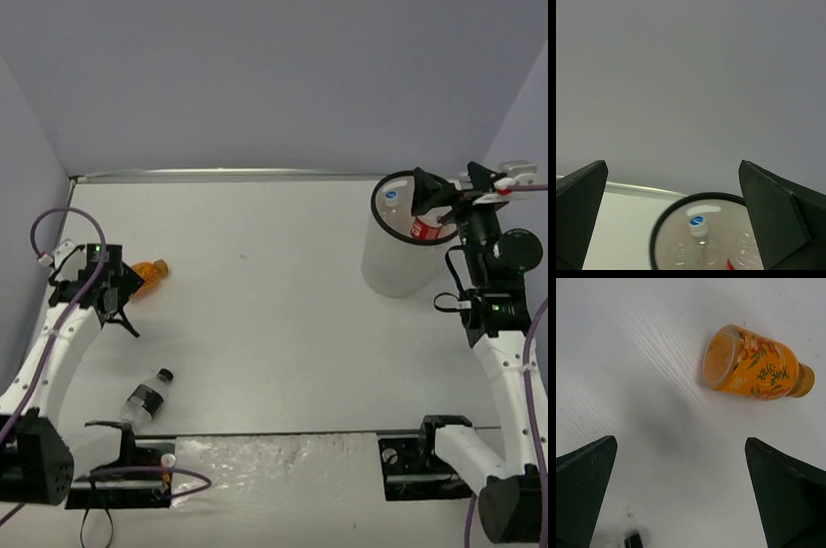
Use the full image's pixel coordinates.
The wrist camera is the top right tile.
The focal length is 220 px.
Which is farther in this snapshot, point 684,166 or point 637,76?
point 684,166

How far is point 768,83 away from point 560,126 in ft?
2.051

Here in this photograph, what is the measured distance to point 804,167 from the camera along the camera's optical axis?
61.6 cm

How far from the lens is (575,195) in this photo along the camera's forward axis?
0.100 metres

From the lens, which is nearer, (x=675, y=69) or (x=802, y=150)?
(x=675, y=69)

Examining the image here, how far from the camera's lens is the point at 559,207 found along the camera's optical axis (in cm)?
8.6

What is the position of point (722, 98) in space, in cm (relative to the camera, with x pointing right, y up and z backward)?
(7.7, 8.9, -55.5)

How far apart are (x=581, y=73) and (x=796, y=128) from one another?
0.576 metres

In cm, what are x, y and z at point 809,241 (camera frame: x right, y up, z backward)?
(3.8, -3.4, -7.4)

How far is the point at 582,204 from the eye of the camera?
0.108 meters

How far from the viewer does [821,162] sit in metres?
0.600

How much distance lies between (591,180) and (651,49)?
0.464 m

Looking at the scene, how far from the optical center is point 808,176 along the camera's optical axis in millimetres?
626

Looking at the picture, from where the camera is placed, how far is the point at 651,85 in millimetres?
565

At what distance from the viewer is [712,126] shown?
0.596 meters

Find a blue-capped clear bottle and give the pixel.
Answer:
[697,223]

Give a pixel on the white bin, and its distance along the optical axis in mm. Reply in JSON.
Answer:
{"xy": [657, 236], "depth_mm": 324}

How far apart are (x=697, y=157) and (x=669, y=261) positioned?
1.146 feet

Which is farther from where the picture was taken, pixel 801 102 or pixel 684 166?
pixel 684 166
